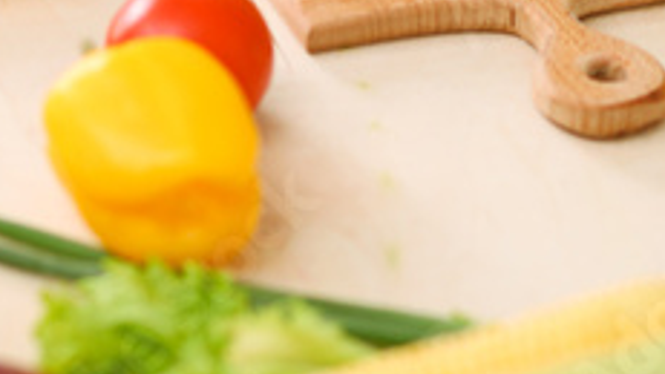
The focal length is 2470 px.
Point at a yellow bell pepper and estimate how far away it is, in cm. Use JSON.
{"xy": [156, 151], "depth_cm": 86.6}
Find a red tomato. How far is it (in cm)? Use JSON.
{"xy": [202, 24], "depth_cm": 93.2}
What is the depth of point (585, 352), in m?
0.78
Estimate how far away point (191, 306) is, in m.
0.83
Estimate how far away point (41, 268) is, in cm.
87.7
